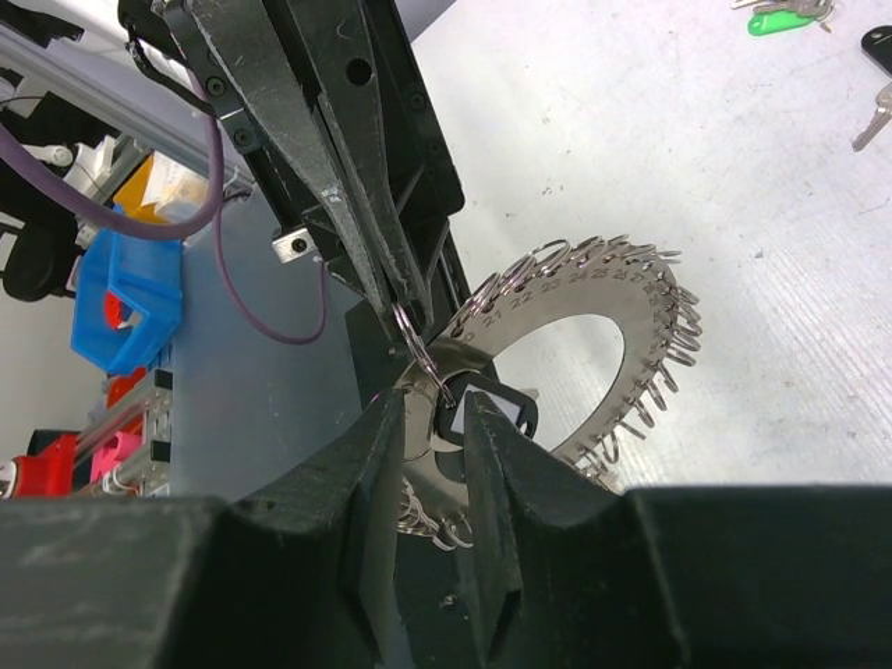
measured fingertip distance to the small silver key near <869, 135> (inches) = 15
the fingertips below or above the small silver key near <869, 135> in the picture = below
